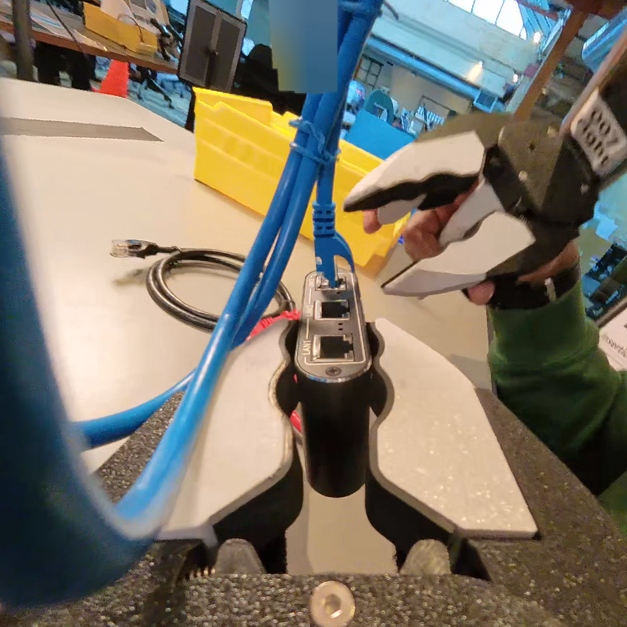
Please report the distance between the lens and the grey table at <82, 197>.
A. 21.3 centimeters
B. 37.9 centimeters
B.

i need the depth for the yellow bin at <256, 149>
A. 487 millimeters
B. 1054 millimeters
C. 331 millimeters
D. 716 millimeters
A.

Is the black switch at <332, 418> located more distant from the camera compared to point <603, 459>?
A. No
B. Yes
A.

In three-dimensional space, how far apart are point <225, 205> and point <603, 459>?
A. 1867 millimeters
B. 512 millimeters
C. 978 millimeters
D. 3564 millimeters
B.

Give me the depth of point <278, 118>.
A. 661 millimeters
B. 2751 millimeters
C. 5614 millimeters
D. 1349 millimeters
A.

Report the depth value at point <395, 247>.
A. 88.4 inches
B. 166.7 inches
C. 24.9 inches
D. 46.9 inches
C.

